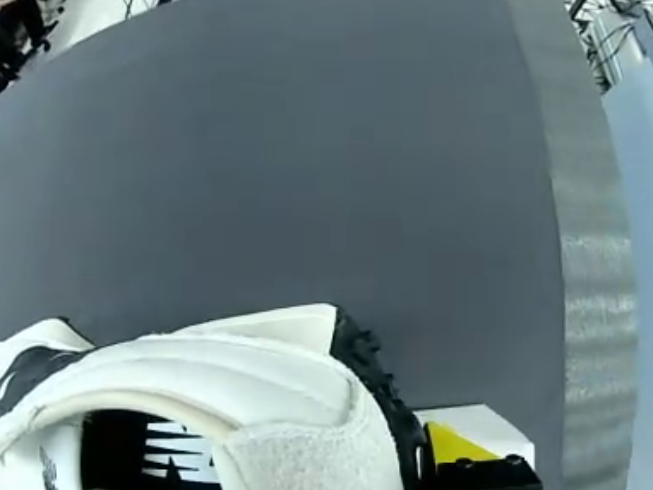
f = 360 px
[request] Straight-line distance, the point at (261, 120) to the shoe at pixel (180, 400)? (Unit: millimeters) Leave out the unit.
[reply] 426
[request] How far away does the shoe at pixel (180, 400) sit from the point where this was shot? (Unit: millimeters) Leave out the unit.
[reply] 69
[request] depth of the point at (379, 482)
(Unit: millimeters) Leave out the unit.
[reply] 66
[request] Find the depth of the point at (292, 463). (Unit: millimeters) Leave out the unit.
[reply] 59
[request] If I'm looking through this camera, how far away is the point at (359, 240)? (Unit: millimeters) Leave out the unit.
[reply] 401
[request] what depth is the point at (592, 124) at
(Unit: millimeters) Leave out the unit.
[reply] 397
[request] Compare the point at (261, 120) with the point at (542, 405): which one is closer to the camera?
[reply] point at (542, 405)
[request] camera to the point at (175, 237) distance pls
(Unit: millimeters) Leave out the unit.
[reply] 431
